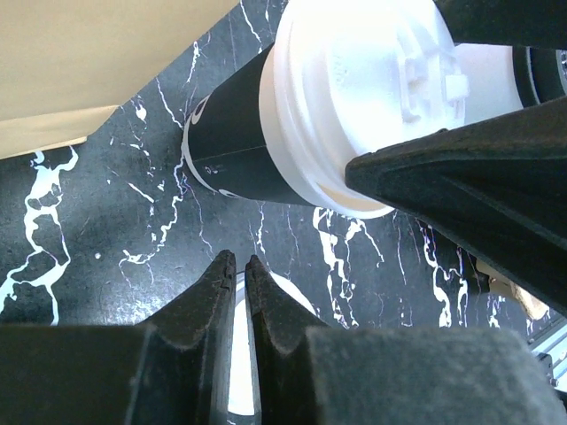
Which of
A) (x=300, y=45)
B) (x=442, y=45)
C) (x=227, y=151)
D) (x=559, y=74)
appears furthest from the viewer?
(x=559, y=74)

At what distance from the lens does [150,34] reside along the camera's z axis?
0.080 meters

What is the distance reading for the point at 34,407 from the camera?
27mm

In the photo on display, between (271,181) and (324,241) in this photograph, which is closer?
(271,181)

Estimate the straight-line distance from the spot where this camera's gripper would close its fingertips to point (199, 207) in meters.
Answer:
0.090

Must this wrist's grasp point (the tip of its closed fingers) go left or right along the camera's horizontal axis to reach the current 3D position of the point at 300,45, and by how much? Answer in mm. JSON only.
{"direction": "right", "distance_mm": 23}

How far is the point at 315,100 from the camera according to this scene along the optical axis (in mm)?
124

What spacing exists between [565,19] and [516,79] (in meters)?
0.138

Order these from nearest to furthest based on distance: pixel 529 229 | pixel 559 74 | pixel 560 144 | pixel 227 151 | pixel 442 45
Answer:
pixel 560 144 → pixel 529 229 → pixel 442 45 → pixel 227 151 → pixel 559 74

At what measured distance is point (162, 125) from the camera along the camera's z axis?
0.707ft

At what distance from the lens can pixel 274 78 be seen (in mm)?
129

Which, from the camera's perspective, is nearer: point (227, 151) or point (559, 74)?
point (227, 151)

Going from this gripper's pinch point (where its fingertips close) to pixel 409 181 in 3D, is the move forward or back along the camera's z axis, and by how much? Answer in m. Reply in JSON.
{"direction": "back", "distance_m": 0.033}

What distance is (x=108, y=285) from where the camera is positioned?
0.193 meters

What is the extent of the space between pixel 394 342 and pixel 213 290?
0.075m

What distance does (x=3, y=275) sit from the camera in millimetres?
162

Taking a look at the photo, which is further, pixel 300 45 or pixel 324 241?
pixel 324 241

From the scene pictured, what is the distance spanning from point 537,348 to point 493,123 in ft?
1.911

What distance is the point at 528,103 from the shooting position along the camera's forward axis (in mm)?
272

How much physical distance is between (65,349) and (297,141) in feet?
0.358

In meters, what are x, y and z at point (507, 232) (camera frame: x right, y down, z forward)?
(0.062, 0.006, 0.113)

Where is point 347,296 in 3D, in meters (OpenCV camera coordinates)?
(0.050, 0.067, 0.311)

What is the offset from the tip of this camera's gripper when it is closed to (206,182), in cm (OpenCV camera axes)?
(-2.8, -3.7, 7.4)

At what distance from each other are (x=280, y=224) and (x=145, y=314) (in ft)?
0.357

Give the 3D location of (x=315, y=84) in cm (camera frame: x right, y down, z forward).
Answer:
(1.0, -4.0, 12.3)

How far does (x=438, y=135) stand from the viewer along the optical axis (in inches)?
4.05

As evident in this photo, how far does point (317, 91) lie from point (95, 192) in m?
0.131
